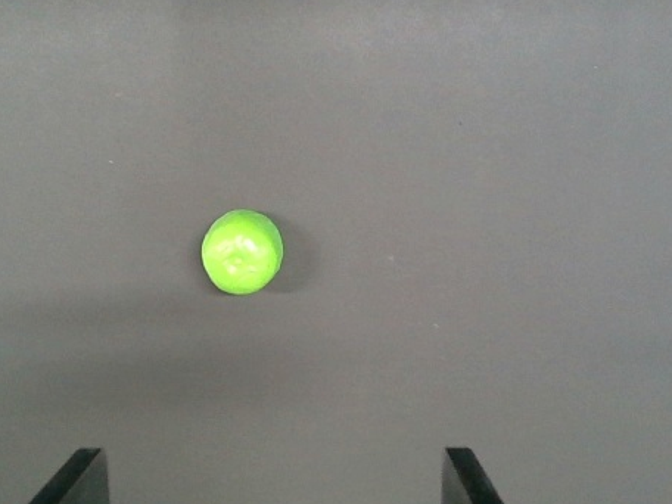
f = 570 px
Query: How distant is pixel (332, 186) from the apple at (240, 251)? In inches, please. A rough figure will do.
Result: 5
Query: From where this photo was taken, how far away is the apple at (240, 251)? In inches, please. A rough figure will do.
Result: 20
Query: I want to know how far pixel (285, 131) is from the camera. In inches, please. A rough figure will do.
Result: 22
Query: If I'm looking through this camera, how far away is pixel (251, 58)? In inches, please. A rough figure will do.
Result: 21
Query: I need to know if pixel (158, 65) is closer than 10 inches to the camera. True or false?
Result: False.
